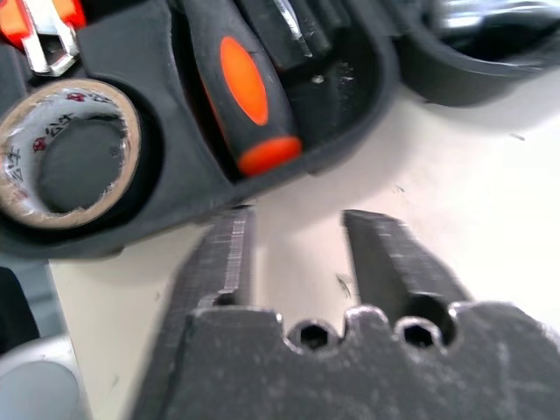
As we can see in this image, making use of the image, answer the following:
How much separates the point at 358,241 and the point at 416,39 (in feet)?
0.243

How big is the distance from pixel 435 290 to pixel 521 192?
86 millimetres

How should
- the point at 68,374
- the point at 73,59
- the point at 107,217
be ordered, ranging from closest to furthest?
1. the point at 107,217
2. the point at 73,59
3. the point at 68,374

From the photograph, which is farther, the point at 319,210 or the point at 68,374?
the point at 68,374

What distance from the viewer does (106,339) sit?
12.0 centimetres

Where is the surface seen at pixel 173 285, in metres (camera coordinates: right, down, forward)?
(-0.020, 0.015, 0.069)

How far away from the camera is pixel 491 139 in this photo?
0.130 meters

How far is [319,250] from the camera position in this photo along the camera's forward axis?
12.4cm

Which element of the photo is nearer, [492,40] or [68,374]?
[492,40]

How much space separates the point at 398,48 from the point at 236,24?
0.195 ft

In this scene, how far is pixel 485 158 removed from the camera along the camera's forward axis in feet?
0.423

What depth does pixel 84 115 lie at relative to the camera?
132mm

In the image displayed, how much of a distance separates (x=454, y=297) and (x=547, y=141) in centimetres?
10.2

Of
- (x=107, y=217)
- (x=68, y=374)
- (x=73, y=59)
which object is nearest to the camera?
(x=107, y=217)

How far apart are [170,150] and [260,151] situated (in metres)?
0.031

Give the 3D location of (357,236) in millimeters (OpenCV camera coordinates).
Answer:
(24, 8, 100)

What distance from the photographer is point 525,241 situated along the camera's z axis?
0.121 meters

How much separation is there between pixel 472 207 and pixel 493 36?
0.208 ft

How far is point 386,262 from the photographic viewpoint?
0.246 ft

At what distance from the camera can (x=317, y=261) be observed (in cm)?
12.3

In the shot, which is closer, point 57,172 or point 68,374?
point 57,172

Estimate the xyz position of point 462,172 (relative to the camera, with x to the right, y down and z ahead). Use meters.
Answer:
(0.070, -0.013, 0.128)

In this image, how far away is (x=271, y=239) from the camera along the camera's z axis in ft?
0.411
